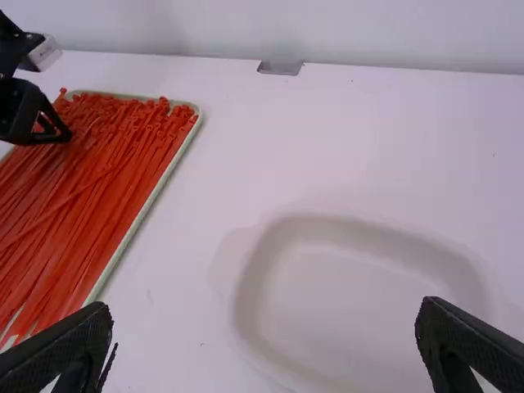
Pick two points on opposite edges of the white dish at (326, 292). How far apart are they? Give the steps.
Physical size ≈ 19.1 cm
Edges: (226, 301), (486, 304)
Size in pixels = √((486 - 226)² + (304 - 301)²) = 260 px
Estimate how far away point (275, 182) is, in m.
0.361
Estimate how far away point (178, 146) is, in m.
0.403
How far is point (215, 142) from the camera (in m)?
0.411
